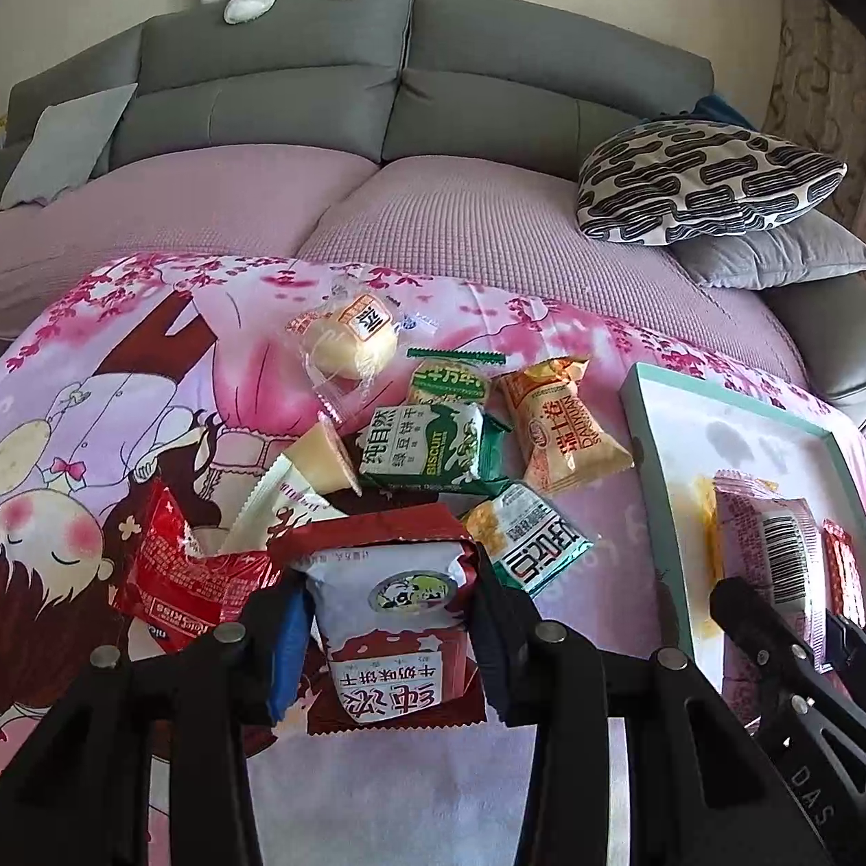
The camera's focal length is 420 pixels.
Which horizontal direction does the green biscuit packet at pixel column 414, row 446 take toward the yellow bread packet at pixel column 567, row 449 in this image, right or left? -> right
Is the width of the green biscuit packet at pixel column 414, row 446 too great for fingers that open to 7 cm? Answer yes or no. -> no
